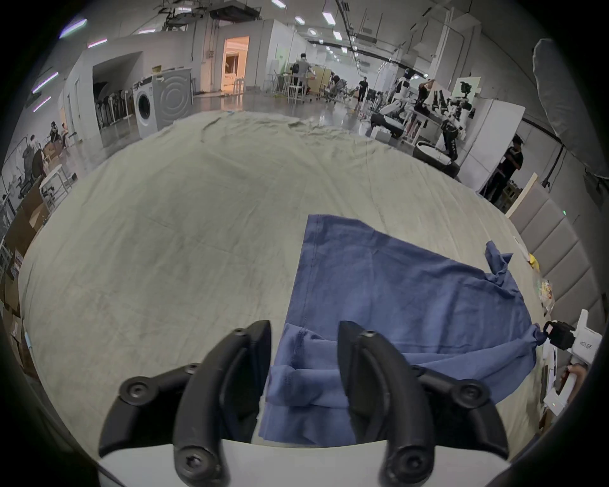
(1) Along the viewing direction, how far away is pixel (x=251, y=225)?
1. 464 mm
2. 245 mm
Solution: 2
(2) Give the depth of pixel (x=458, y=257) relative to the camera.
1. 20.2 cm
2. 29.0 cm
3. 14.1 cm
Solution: 2
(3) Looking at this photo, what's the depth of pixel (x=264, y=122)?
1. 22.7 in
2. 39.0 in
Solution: 1
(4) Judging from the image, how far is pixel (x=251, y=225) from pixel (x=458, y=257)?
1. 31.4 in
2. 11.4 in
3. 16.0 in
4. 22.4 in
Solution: 3
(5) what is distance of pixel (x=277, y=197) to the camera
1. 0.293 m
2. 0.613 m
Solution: 1
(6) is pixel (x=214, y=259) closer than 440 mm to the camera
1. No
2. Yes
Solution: 2
